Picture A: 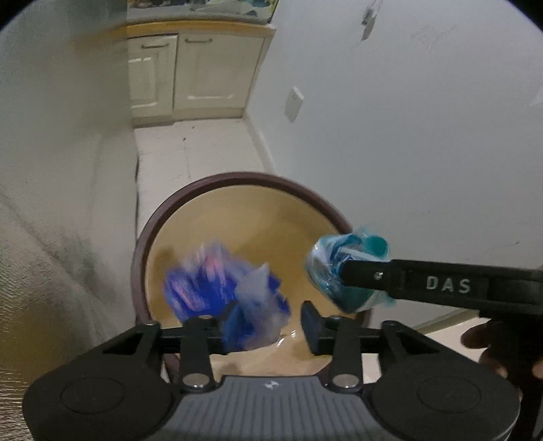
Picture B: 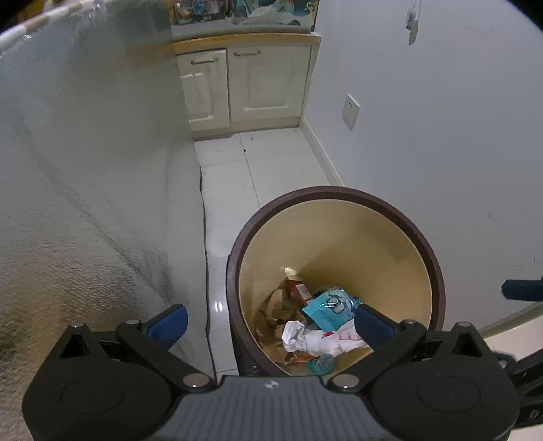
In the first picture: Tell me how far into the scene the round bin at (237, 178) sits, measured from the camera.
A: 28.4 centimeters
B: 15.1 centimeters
A: 28.4 centimeters
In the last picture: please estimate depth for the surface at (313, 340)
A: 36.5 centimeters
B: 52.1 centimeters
A: 36.5 centimeters
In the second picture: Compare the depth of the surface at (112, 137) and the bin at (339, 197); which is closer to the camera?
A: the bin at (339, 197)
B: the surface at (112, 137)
B: the surface at (112, 137)
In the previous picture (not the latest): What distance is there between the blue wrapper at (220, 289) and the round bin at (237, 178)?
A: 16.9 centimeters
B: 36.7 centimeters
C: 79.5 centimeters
A: 16.9 centimeters
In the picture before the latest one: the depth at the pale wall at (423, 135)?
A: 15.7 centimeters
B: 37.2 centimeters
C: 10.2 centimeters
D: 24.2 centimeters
B: 37.2 centimeters
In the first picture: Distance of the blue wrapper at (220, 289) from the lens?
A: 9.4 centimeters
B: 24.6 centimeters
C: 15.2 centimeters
C: 15.2 centimeters
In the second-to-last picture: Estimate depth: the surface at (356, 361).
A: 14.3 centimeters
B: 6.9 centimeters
B: 6.9 centimeters
